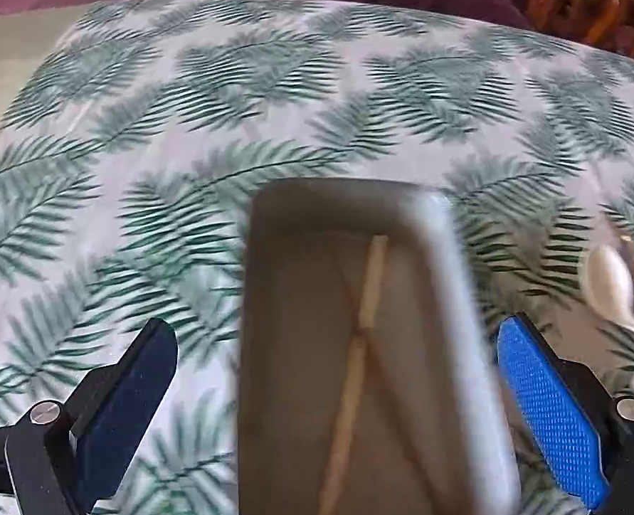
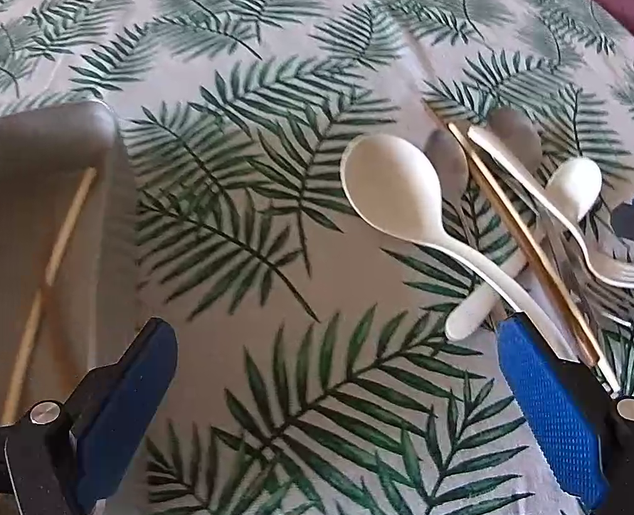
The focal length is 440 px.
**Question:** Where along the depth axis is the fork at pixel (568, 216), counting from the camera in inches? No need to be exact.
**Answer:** Roughly 9 inches.

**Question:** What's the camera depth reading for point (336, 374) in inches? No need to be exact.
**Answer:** Roughly 7 inches.

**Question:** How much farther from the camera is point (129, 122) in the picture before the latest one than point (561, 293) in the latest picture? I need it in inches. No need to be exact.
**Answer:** 6 inches.

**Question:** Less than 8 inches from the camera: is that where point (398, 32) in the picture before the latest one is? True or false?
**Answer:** False.

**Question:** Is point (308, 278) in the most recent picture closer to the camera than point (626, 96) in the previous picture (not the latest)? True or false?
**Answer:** True.

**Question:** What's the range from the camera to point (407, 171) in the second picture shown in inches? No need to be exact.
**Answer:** Roughly 9 inches.

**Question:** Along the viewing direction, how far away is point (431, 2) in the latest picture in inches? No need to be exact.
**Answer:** Roughly 15 inches.

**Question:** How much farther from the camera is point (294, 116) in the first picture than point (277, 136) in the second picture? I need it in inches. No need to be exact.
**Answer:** 4 inches.

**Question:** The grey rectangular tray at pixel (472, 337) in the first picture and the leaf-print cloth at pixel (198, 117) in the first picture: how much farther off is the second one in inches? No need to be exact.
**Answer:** Roughly 6 inches.

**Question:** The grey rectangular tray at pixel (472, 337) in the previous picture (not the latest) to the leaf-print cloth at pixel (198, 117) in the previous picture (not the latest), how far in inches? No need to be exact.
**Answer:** Roughly 11 inches.

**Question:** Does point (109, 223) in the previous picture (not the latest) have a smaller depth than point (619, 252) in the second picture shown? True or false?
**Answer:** False.

